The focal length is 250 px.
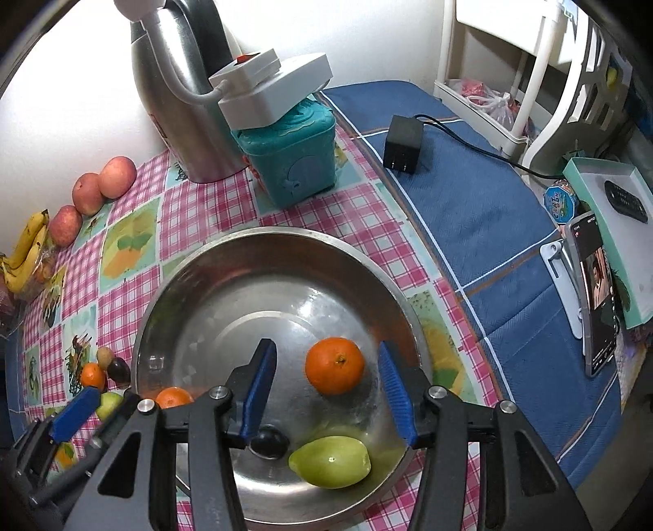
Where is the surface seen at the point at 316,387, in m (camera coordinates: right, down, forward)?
(-0.006, 0.071, 0.156)

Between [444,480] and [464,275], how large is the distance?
7.72 inches

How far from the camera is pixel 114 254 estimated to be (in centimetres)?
25.3

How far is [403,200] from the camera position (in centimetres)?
23.9

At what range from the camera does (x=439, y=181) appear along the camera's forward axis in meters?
0.245

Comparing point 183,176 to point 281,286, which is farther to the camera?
point 183,176

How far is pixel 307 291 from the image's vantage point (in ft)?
0.680

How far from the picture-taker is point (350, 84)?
0.364m

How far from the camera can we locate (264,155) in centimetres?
17.6

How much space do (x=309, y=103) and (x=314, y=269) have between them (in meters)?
0.153

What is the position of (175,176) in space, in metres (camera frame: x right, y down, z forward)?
(-0.223, -0.155, 0.300)

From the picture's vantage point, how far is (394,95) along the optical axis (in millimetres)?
334

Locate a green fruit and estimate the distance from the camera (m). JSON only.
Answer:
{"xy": [331, 462], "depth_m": 0.126}

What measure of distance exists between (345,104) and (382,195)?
8.22 inches

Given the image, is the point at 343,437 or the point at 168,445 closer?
the point at 168,445

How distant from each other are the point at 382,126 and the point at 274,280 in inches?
10.22

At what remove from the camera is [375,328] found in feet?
0.603

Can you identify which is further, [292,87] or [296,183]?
[296,183]
